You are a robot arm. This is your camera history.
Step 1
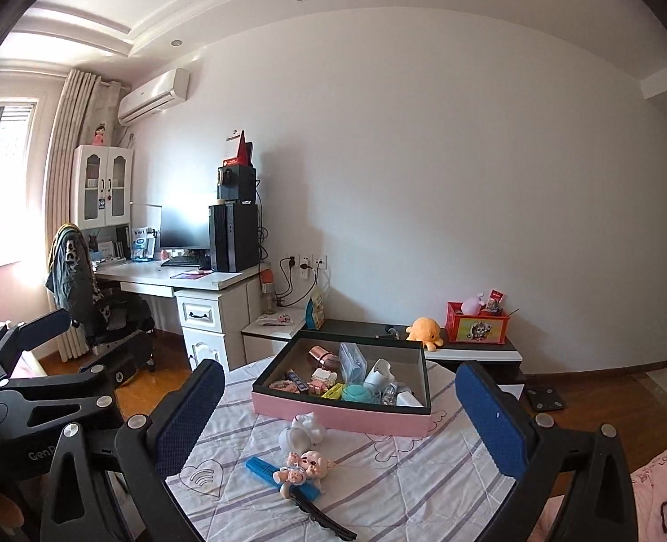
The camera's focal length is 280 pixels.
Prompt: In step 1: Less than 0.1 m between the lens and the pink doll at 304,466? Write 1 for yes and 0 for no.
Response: 0

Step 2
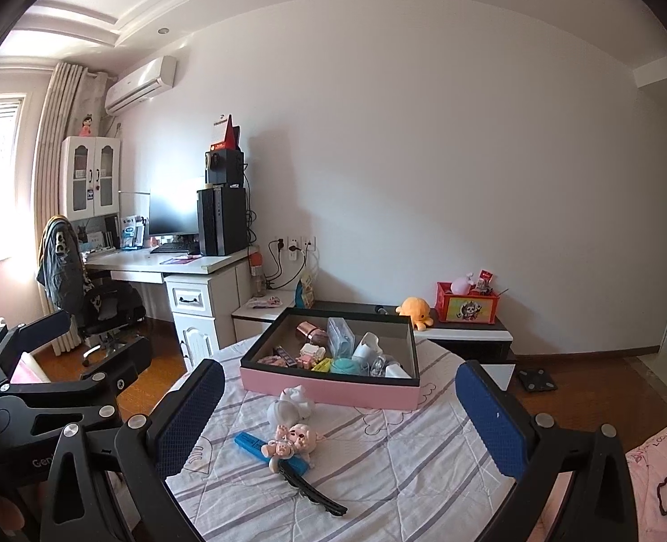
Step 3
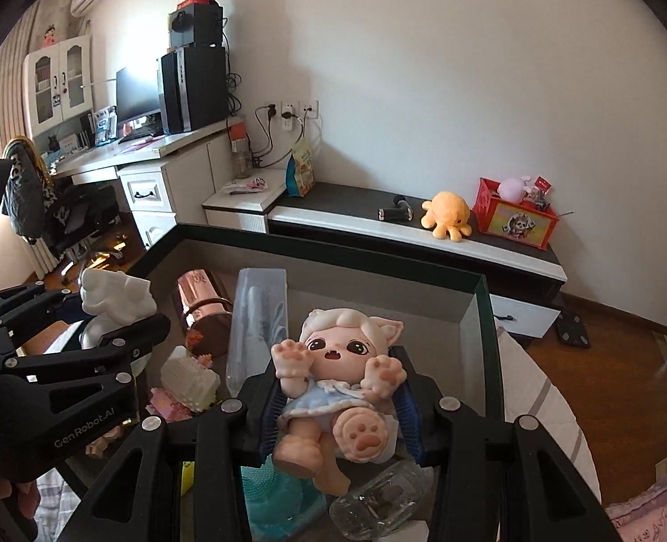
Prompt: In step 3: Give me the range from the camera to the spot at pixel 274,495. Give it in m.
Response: 0.10 m

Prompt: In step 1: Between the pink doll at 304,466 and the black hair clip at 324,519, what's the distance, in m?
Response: 0.07 m

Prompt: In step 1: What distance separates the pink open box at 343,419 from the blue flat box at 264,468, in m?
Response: 0.14 m

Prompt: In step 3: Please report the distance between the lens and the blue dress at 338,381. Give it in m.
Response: 0.09 m

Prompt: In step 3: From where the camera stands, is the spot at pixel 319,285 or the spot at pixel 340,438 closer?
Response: the spot at pixel 340,438

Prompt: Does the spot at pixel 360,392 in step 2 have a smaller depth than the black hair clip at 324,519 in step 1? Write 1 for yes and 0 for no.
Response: 0

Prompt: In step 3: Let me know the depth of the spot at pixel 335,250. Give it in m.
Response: 0.21 m

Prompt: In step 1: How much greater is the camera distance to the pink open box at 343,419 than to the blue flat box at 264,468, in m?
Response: 0.09 m

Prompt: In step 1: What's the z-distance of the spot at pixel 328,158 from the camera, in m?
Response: 1.52 m

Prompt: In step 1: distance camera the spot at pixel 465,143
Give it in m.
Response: 1.33 m

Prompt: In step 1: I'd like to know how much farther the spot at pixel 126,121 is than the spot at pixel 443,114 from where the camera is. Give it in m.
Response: 0.42 m

